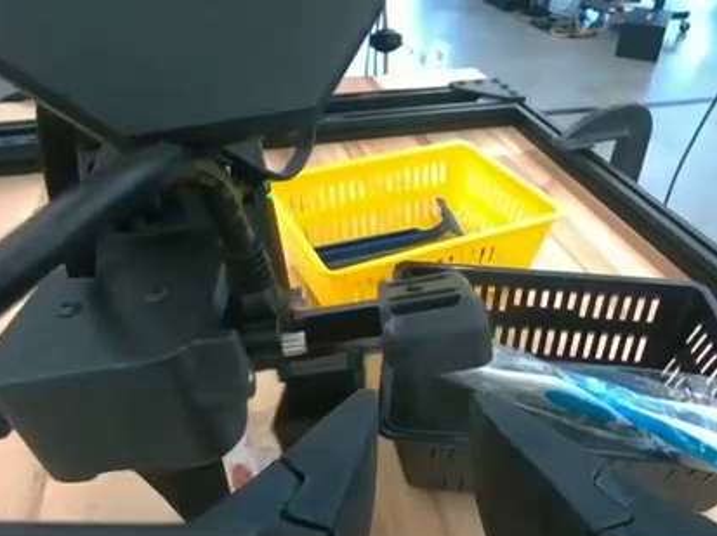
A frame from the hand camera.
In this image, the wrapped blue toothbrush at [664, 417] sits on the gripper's right.
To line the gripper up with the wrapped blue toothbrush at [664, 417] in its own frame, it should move 9cm to the right and 5cm down.
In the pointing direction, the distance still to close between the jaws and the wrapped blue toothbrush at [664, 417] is 8cm.
